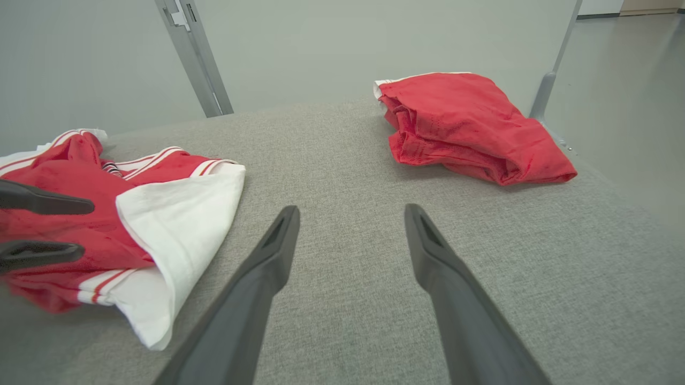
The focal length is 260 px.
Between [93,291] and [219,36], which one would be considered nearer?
[93,291]

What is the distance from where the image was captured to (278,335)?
155 millimetres

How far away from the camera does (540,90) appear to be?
89.0 centimetres

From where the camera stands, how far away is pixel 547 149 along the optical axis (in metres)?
0.234

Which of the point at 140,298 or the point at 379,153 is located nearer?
the point at 140,298

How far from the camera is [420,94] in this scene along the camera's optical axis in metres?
0.258

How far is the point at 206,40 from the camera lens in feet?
1.884

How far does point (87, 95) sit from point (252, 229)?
676 mm

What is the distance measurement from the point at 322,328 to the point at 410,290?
0.060m

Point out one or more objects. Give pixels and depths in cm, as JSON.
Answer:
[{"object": "garment", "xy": [457, 128], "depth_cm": 21.4}]

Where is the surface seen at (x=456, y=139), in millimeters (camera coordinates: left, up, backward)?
(-95, 42, -217)

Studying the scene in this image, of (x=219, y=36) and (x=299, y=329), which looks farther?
(x=219, y=36)

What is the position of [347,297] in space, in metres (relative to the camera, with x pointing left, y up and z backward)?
(-0.004, -0.069, -0.169)

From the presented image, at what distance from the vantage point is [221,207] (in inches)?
8.40

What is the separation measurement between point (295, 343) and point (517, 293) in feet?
0.470

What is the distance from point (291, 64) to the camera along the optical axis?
2.108 feet

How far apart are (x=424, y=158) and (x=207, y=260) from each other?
0.190 metres

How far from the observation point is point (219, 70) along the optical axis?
615mm
